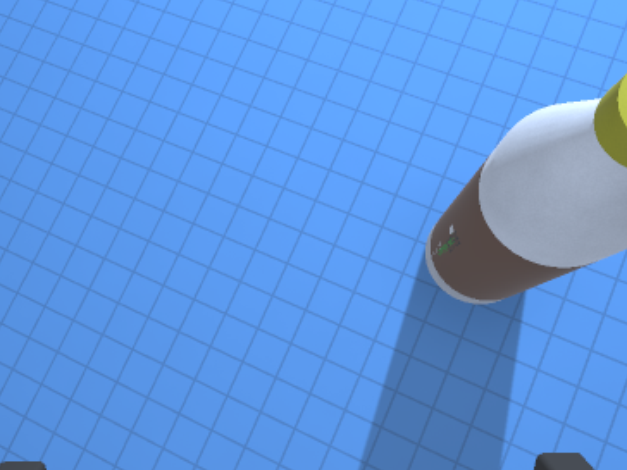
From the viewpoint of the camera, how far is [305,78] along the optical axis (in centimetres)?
36.8

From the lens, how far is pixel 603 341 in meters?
0.33

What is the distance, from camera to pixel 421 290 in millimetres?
332

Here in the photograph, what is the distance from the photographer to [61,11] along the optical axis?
0.38 metres

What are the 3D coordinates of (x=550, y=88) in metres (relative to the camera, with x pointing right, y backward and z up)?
(0.145, -0.364, 0.090)

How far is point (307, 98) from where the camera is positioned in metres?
0.36

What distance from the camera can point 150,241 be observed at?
340 millimetres

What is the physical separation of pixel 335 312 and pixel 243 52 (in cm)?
18.8

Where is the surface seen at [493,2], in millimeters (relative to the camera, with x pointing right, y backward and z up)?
(115, -380, 151)

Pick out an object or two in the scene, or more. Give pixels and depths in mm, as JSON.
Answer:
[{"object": "bottle", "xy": [581, 179], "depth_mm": 183}]

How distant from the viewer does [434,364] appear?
0.32 metres

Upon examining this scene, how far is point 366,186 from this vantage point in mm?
349
